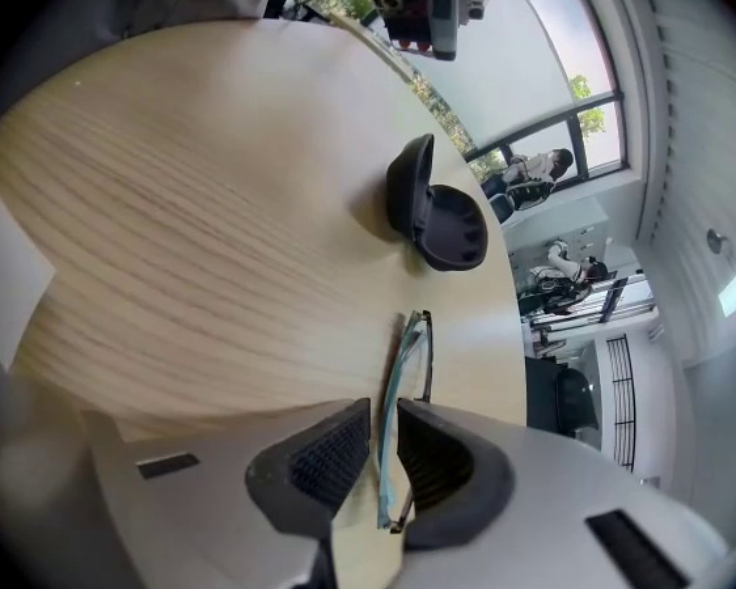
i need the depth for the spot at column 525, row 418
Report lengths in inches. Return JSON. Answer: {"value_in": 17.3}
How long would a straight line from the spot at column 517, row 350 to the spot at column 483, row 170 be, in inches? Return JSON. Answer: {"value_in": 95.6}
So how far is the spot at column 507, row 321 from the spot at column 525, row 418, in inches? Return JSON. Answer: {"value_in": 13.2}
